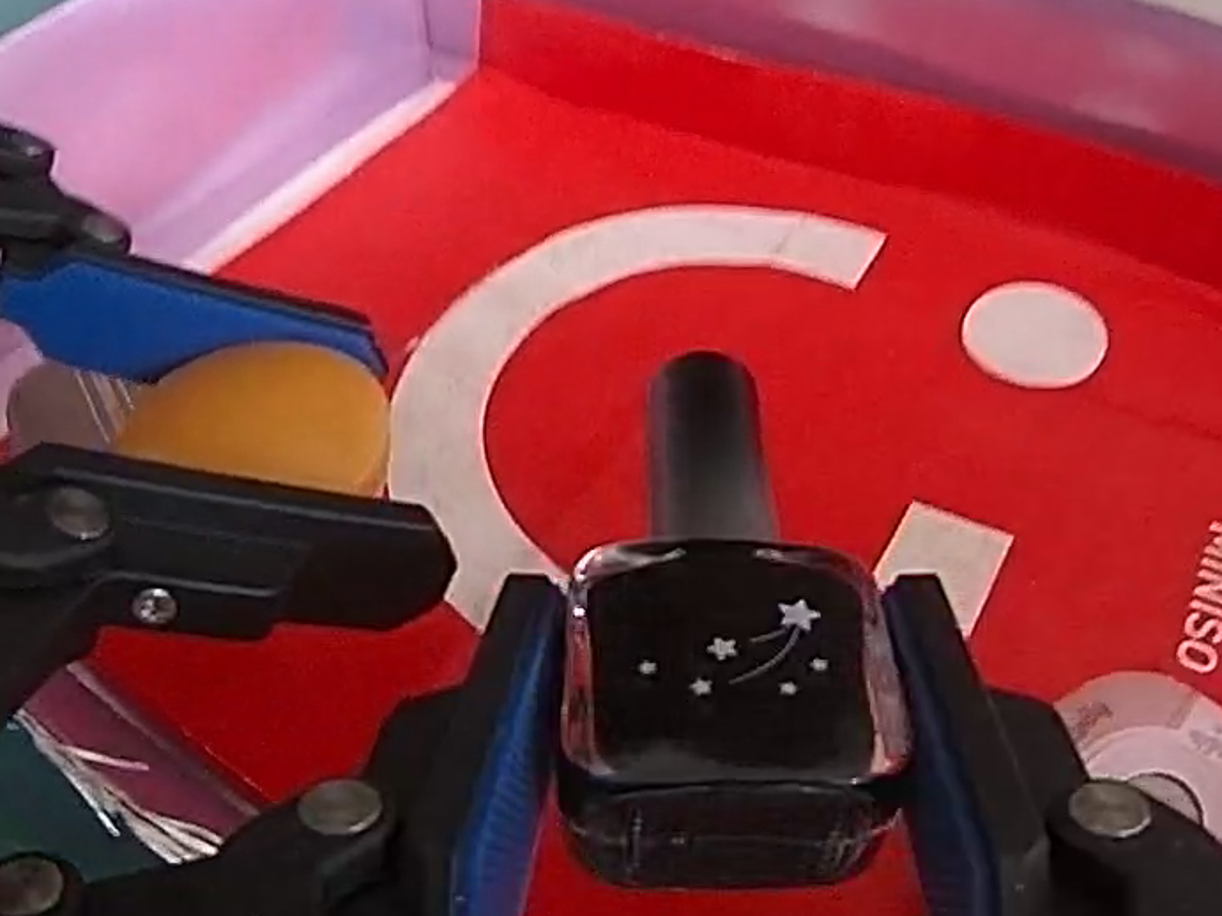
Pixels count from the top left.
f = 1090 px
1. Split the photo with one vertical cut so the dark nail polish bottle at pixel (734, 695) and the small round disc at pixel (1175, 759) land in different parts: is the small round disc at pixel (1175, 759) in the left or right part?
Right.
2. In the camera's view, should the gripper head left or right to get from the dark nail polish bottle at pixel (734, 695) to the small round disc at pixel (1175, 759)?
Right.
